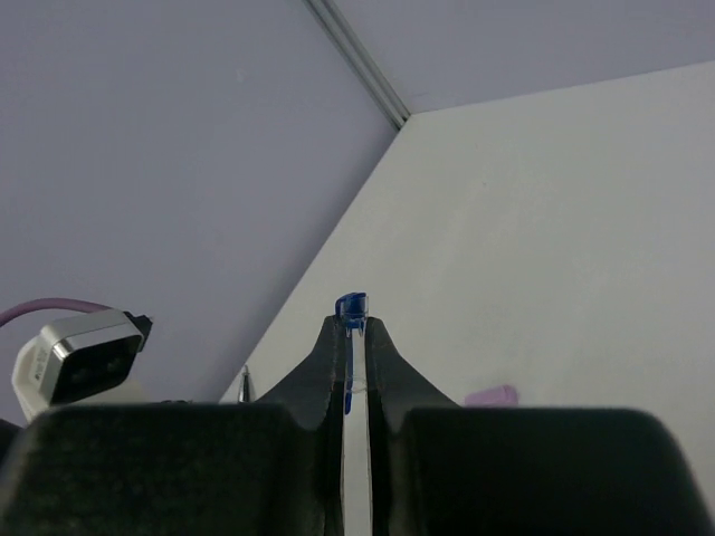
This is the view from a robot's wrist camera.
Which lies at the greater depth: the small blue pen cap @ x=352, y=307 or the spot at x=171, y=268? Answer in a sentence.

The more distant is the spot at x=171, y=268.

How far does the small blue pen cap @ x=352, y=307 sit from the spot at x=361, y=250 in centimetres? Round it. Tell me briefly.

approx 55 centimeters

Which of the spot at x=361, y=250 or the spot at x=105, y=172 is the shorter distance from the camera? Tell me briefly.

The spot at x=105, y=172, I think.

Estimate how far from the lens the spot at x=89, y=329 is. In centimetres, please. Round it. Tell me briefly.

Roughly 22 centimeters.

